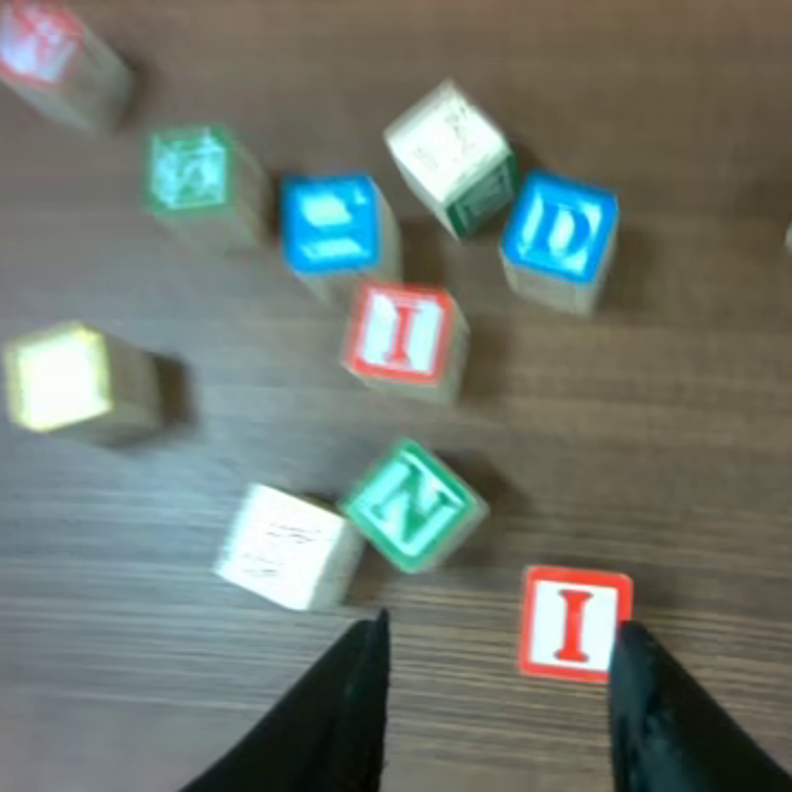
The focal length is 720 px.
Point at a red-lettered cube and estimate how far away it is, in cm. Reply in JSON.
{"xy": [577, 608], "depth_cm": 19.8}
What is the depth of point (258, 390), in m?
0.257
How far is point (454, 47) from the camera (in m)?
0.278
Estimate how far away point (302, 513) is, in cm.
21.5
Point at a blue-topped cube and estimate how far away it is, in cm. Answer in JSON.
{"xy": [562, 229], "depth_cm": 22.4}
